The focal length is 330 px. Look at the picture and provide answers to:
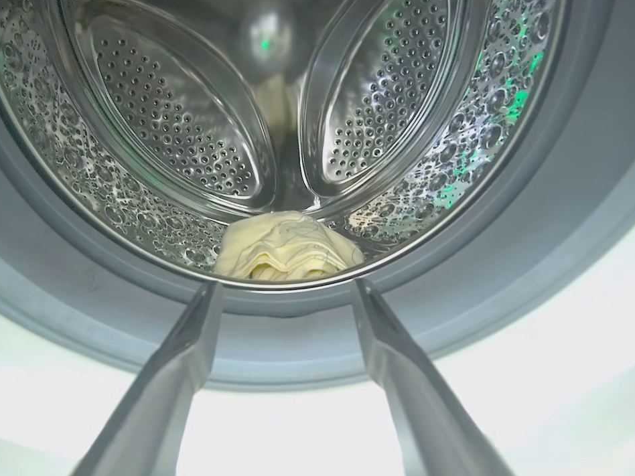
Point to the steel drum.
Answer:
[167,123]

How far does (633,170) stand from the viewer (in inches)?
5.78

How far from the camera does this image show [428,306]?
210 mm

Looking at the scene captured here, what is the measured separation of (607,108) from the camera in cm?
15.4

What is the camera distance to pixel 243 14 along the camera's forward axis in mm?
396

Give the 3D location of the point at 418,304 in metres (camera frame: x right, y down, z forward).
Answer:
(0.064, 0.043, 0.215)

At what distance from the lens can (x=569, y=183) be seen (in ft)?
0.57

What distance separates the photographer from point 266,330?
0.704ft

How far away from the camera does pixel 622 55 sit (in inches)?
5.71

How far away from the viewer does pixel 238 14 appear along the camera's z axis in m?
0.40

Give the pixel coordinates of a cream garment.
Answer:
(287, 248)
